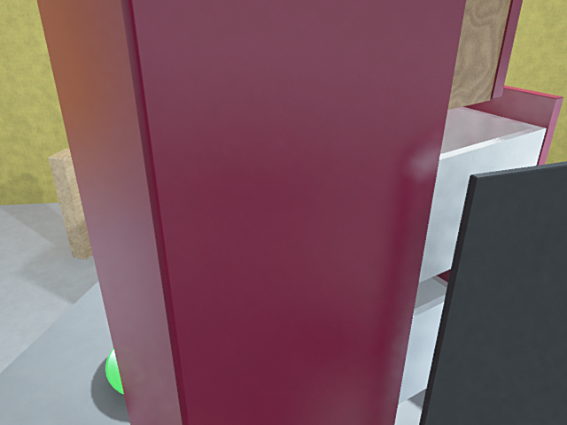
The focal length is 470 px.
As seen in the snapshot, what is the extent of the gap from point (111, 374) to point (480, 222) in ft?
2.094

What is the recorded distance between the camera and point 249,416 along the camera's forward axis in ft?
1.192

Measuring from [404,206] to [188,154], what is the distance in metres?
0.188

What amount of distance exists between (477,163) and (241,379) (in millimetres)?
275

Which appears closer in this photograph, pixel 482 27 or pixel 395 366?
pixel 482 27

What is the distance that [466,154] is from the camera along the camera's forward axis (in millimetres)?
413

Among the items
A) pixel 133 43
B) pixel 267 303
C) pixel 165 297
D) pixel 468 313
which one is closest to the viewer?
pixel 133 43

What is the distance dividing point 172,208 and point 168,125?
1.82 inches

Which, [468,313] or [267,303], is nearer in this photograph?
[267,303]

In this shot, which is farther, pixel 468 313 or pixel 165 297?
pixel 468 313

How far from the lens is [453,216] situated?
440 millimetres

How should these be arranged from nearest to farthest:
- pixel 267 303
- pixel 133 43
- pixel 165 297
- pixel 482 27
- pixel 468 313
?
1. pixel 133 43
2. pixel 165 297
3. pixel 267 303
4. pixel 482 27
5. pixel 468 313

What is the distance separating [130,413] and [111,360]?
17.6 cm

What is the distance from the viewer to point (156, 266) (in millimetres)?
275

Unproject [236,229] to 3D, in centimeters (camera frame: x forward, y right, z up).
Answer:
(28.4, -2.8, -1.0)

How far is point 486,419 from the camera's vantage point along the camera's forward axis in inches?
19.12

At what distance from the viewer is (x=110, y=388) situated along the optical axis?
0.758 m

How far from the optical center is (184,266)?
0.273m

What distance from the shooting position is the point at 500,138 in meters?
0.441

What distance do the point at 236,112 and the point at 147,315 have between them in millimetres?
174

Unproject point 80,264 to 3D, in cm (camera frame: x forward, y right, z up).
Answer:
(263.5, -117.0, -29.8)

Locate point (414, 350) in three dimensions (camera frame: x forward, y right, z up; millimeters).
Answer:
(500, 136, -144)

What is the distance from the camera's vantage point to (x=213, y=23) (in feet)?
0.740
